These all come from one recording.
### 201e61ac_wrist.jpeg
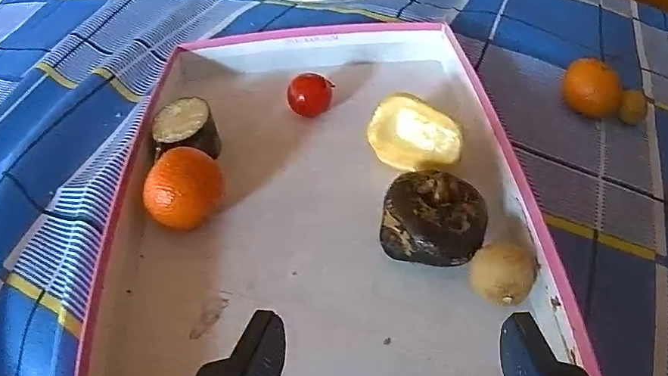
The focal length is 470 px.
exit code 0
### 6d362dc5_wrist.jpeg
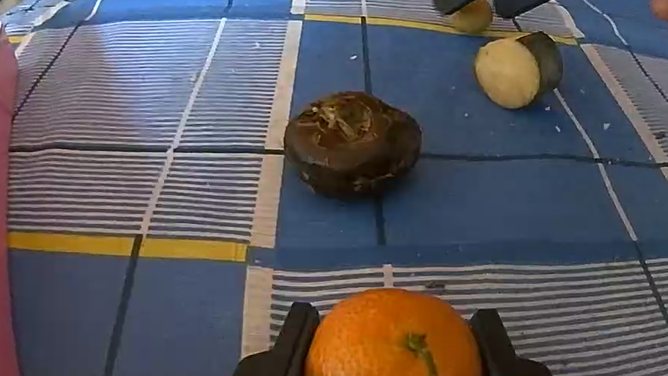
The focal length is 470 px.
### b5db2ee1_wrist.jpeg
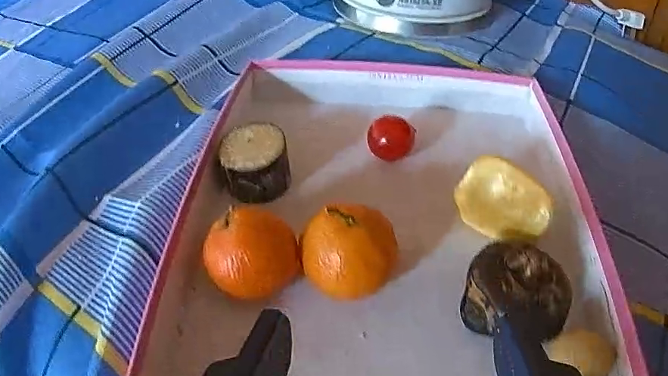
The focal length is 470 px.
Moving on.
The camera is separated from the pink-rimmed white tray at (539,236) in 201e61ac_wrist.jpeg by 18.9 centimeters.
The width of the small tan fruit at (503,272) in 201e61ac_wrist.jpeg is 2.8 centimeters.
